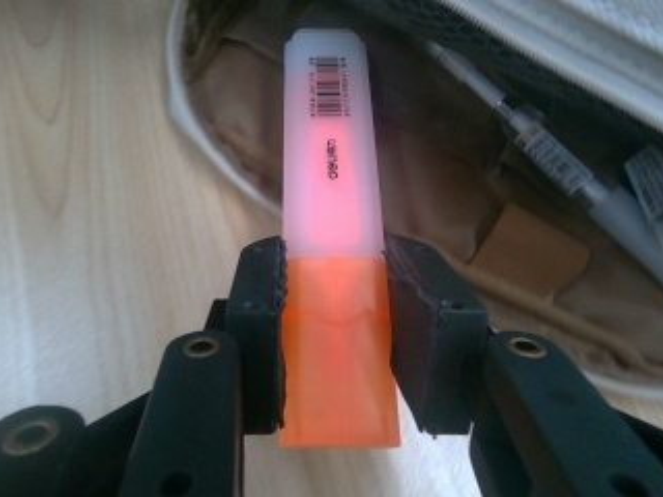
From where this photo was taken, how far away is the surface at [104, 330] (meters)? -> 0.129 meters
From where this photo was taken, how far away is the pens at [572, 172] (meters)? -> 0.141 meters
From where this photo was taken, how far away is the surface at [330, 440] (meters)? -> 0.078 meters
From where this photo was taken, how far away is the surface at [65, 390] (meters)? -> 0.121 meters
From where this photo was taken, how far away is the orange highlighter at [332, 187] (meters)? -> 0.098 meters
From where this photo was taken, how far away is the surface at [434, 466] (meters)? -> 0.123 meters
